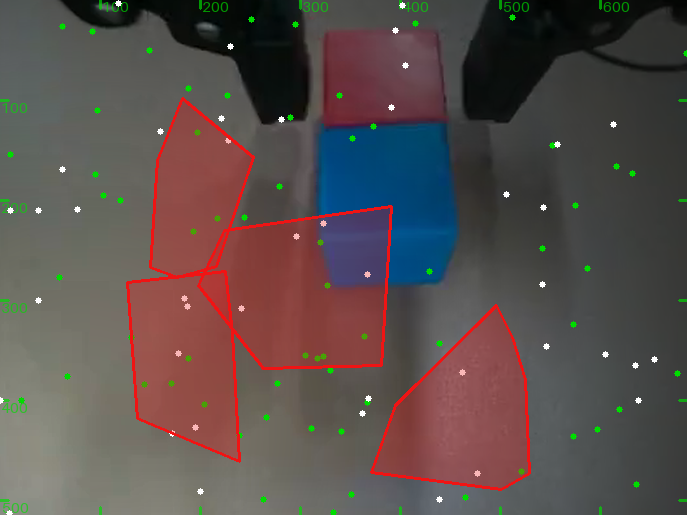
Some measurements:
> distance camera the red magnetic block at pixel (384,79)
About 5.4 in.
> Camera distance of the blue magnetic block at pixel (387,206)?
About 4.8 in.
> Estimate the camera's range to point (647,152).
About 6.6 in.
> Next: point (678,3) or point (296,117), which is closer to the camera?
Point (678,3).
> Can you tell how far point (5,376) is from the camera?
About 5.9 in.
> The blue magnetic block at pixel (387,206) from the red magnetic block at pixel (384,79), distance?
About 1.5 in.
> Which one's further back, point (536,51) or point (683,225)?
Point (683,225).
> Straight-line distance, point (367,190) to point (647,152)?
About 4.2 in.
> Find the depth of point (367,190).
About 4.9 in.
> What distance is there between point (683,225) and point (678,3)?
About 3.6 in.
